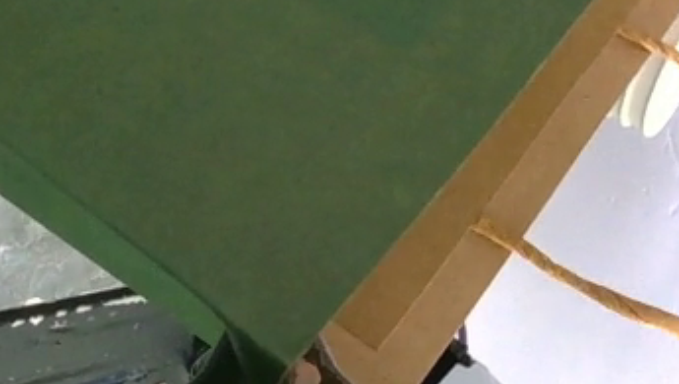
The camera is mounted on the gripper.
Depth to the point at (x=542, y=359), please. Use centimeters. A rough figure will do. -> 89 cm
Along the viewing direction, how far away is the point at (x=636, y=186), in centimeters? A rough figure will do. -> 83 cm
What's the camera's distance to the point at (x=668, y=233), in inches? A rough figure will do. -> 32 in
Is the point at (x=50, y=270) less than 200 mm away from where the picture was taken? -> no
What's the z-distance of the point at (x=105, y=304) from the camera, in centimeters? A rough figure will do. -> 50 cm
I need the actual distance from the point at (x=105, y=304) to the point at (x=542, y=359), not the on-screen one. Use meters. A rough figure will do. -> 0.53 m
